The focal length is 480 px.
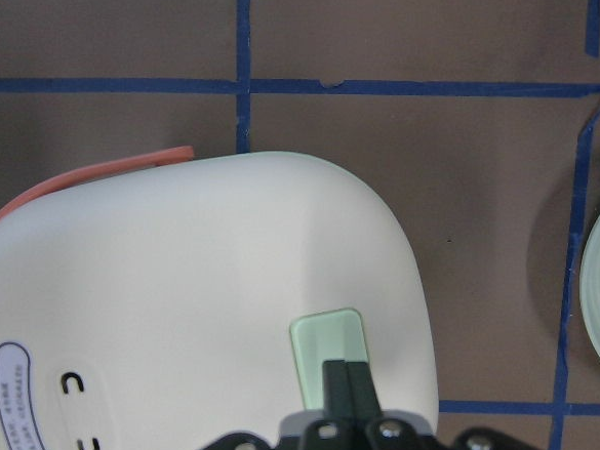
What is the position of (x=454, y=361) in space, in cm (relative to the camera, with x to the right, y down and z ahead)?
(11.8, 10.4, 36.3)

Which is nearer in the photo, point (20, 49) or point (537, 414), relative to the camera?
point (20, 49)

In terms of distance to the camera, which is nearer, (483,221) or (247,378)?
(247,378)

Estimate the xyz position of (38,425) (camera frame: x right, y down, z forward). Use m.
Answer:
(-0.095, 0.073, 0.175)

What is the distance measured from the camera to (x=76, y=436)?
176 millimetres

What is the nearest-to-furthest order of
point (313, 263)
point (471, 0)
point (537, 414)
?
point (313, 263) → point (471, 0) → point (537, 414)

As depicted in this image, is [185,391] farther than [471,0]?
No

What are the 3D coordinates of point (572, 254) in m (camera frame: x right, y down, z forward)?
(0.202, 0.022, 0.348)

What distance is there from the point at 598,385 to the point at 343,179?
0.311 metres

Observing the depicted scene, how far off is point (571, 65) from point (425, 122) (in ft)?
0.360

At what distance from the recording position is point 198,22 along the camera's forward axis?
1.099 feet

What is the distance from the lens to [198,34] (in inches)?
13.24

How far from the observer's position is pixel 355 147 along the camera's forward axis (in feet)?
1.128

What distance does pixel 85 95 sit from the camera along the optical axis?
34.6cm

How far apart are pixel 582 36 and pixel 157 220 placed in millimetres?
321

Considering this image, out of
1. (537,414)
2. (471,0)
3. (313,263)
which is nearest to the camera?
(313,263)

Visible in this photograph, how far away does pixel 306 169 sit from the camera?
179mm

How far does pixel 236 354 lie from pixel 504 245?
0.823 ft

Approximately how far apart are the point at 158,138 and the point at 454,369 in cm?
28.1

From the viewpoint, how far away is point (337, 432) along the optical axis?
0.372 ft

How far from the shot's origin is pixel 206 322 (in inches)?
6.67

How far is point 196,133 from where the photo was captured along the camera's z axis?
0.347 meters

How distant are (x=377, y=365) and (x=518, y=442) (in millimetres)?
70
